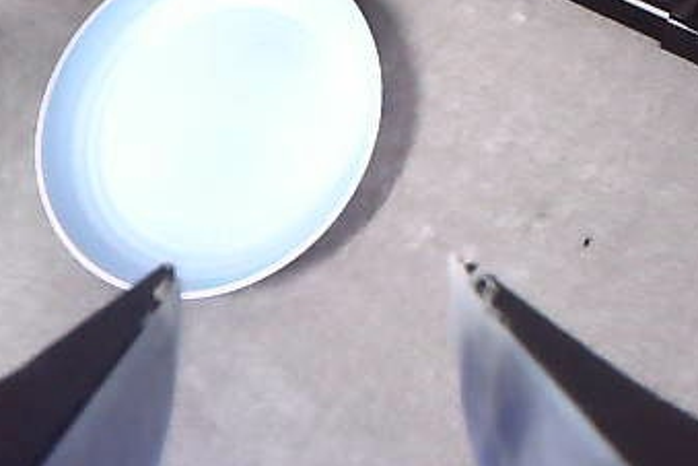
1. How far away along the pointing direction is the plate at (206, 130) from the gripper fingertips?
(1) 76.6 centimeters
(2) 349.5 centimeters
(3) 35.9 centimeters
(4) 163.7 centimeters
3
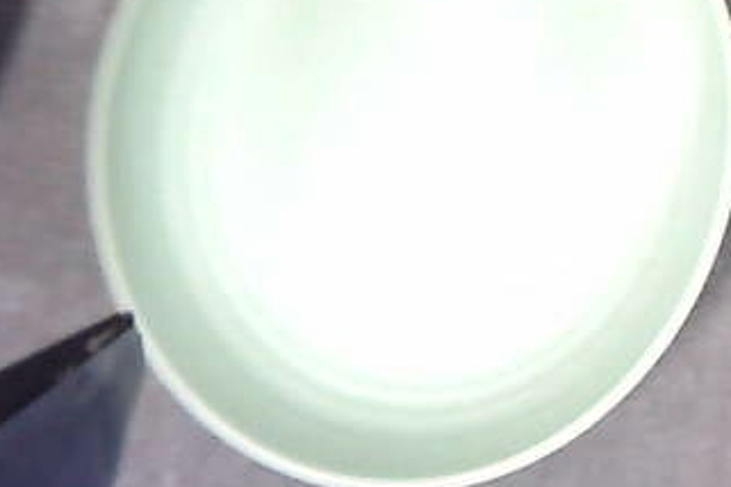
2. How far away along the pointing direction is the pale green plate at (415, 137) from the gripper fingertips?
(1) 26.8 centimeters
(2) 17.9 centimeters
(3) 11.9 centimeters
2
